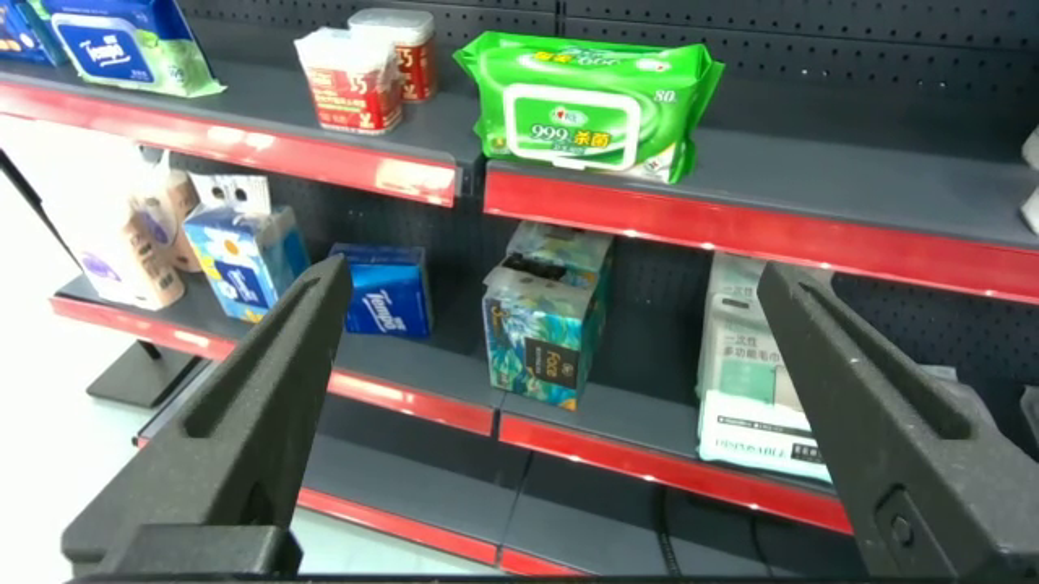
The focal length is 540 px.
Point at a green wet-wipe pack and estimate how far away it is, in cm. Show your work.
Position in the image: (586, 106)
Edges: (480, 101), (702, 115)
Size in the image = √((702 - 480)² + (115 - 101)²) = 222 px
Physical size ≈ 18.2 cm
Depth = focal length · physical size / size in the image = 540 · 18.2 / 222 = 44.3 cm
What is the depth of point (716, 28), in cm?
61.8
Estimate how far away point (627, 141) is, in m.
0.440
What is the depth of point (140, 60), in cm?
55.8
